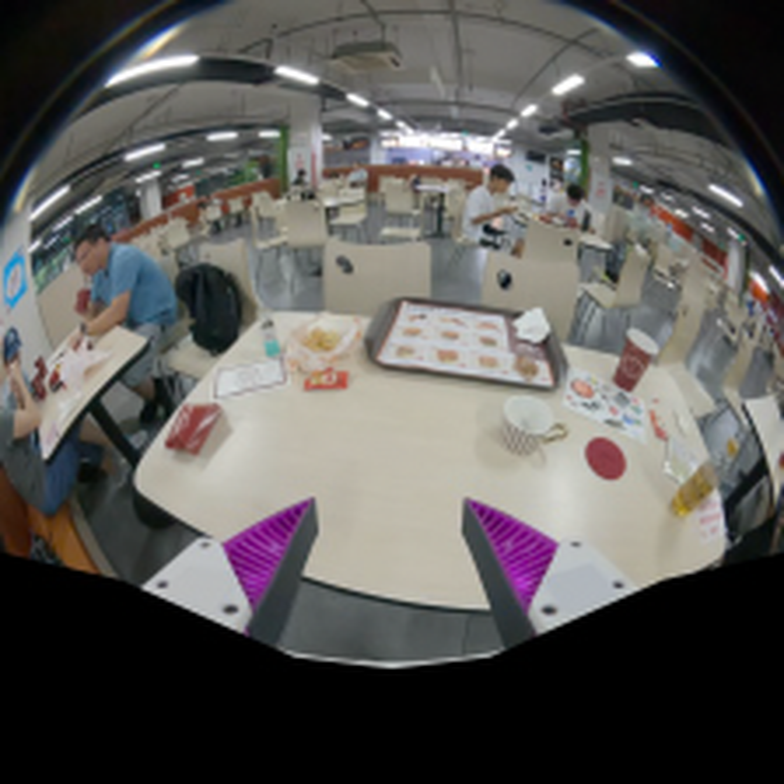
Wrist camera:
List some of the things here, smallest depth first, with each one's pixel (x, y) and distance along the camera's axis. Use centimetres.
1. red round coaster: [607, 460], 42.1 cm
2. red food box: [194, 425], 43.8 cm
3. red paper cup: [642, 348], 47.0 cm
4. red food box: [323, 379], 57.3 cm
5. food basket: [323, 341], 59.8 cm
6. brown serving tray: [551, 348], 61.5 cm
7. white crumpled napkin: [533, 327], 67.5 cm
8. beige chair: [516, 285], 85.5 cm
9. beige chair: [355, 278], 92.4 cm
10. black backpack: [208, 292], 105.2 cm
11. beige chair: [187, 358], 118.9 cm
12. beige chair: [547, 243], 150.6 cm
13. beige chair: [628, 292], 151.5 cm
14. beige chair: [397, 201], 331.8 cm
15. beige chair: [355, 215], 331.9 cm

